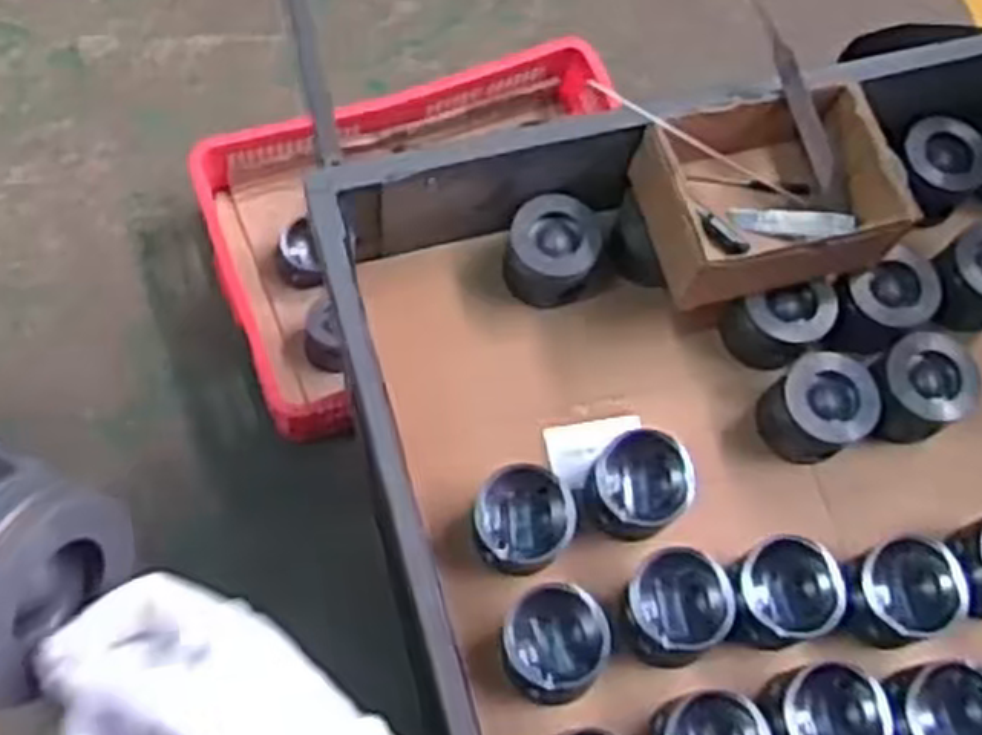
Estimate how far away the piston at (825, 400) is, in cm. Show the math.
Edges: (755, 408), (882, 407)
Physical size ~ 11.5 cm
Size in pixels = sqrt((882 - 755)**2 + (408 - 407)**2) = 127 px
Focal length ~ 1130 px
Distance from the camera = focal length * physical size / size in pixels = 1130 * 11.5 / 127 = 102.3 cm
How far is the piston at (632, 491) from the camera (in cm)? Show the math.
Edges: (584, 484), (696, 484)
Physical size ~ 10.0 cm
Size in pixels = 696 - 584 = 112 px
Distance from the camera = focal length * physical size / size in pixels = 1130 * 10.0 / 112 = 100.9 cm
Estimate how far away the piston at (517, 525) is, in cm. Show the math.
Edges: (524, 463), (524, 574)
Physical size ~ 9.9 cm
Size in pixels = 574 - 463 = 111 px
Distance from the camera = focal length * physical size / size in pixels = 1130 * 9.9 / 111 = 100.8 cm
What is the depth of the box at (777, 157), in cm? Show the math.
Edges: (645, 223), (898, 160)
Physical size ~ 23.6 cm
Size in pixels = sqrt((898 - 645)**2 + (223 - 160)**2) = 261 px
Distance from the camera = focal length * physical size / size in pixels = 1130 * 23.6 / 261 = 102.2 cm
